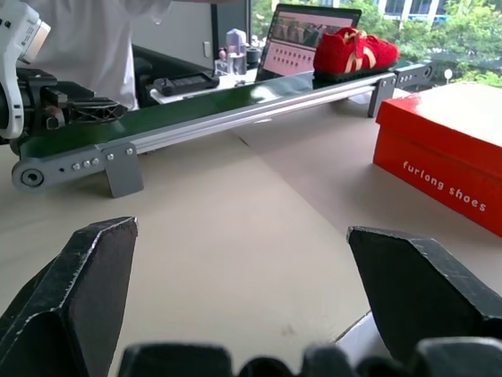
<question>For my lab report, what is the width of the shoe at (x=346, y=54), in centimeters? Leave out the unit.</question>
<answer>6.6</answer>
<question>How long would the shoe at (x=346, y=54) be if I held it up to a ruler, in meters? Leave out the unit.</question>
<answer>0.109</answer>
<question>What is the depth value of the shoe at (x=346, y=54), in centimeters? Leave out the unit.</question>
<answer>46.7</answer>
